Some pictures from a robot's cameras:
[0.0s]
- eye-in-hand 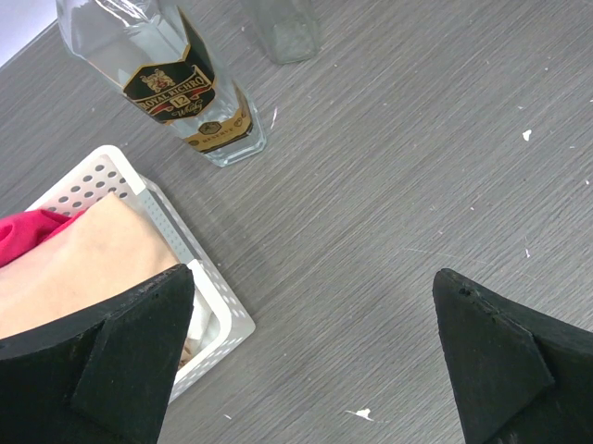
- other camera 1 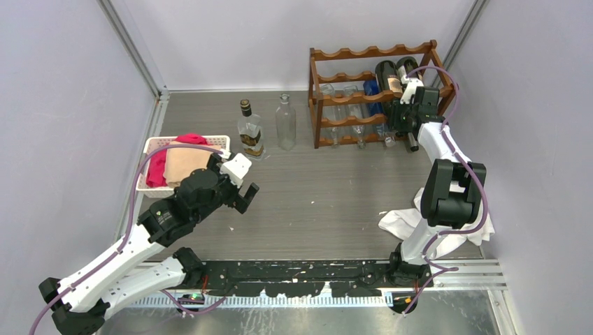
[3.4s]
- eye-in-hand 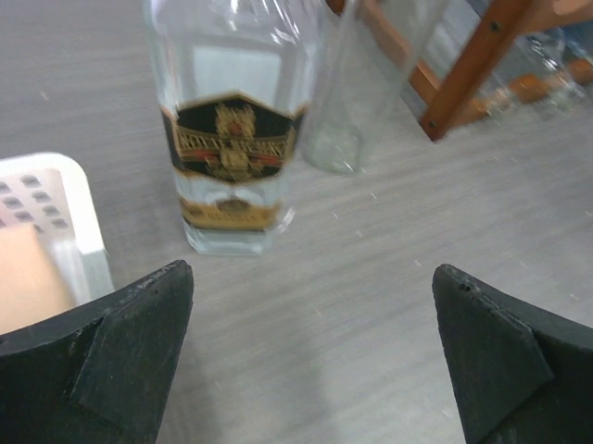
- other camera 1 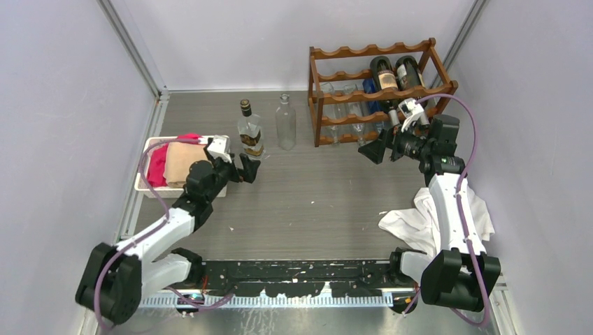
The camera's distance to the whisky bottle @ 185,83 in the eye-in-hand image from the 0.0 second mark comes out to 28.5 centimeters.
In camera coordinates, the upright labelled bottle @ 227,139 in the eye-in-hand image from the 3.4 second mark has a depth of 18.7 centimeters.
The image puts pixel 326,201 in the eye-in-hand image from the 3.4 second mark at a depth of 34.3 centimeters.
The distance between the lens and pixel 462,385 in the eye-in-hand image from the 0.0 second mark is 11.5 centimeters.
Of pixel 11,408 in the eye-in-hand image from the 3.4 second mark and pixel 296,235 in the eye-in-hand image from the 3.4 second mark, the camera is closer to pixel 11,408 in the eye-in-hand image from the 3.4 second mark.
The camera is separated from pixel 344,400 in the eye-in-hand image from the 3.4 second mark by 26.8 centimeters.
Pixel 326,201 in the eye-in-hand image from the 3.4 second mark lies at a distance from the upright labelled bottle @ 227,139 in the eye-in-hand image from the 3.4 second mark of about 16.7 centimeters.
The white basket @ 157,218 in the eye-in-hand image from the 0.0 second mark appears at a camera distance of 33.0 centimeters.
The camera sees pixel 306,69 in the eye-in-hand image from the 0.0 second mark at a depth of 42.1 centimeters.
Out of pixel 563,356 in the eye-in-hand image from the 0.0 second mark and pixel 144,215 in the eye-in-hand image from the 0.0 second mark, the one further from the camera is pixel 144,215 in the eye-in-hand image from the 0.0 second mark.
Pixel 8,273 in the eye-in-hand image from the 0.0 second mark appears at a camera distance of 33.1 centimeters.
